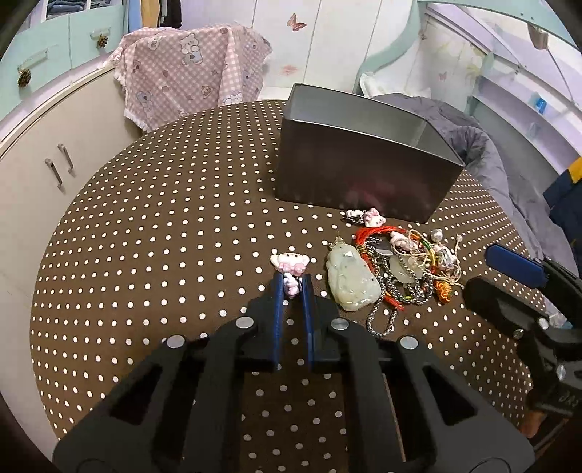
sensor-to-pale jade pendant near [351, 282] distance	12.5 cm
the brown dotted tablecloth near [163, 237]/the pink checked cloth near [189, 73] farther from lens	the pink checked cloth
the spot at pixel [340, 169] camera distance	14.4 cm
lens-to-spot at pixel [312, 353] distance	6.6 cm
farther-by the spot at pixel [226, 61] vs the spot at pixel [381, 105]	41.7 cm
